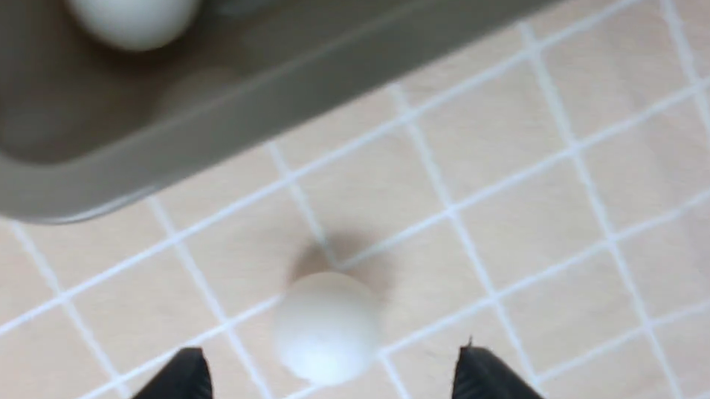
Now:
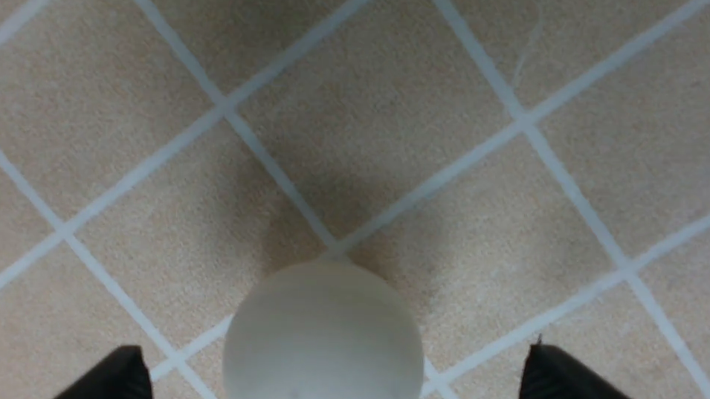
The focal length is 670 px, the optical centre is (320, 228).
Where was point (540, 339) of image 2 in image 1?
[444, 332]
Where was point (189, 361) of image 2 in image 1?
[234, 327]
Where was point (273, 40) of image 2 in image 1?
[323, 147]
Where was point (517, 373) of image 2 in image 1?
[429, 353]
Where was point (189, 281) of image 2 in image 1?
[246, 277]
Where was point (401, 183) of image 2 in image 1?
[381, 235]
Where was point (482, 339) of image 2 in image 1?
[413, 329]
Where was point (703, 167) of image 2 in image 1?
[539, 247]
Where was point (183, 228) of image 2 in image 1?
[249, 244]
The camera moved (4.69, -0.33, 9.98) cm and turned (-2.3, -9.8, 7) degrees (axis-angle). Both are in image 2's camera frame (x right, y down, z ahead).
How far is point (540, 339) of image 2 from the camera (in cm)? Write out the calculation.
In image 1: (444, 332)
Lens distortion: small
Corrected for the turn = (444, 332) rotated by (2.3, 9.8, -7) degrees = (577, 285)
Disparity in y = 285 − 339 = -54 px
Pixels from centre = 285 − 228 = 57 px
Depth = (focal length × move down − pixels from centre × move ahead) / disparity = (670 × (-0.33) − 57 × 9.98) / (-54) = (-221.1 − 568.86) / (-54) = -789.96 / (-54) = 14.6 cm
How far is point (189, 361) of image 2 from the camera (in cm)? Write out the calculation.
In image 1: (234, 327)
Lens distortion: small
Corrected for the turn = (234, 327) rotated by (2.3, 9.8, -7) degrees = (360, 302)
Disparity in x = 360 − 189 = 171 px
Pixels from centre = 360 − 320 = 40 px
Depth = (focal length × move right − pixels from centre × move ahead) / disparity = (670 × 4.69 − 40 × 9.98) / 171 = (3142.3 − 399.2) / 171 = 2743.1 / 171 = 16.0 cm
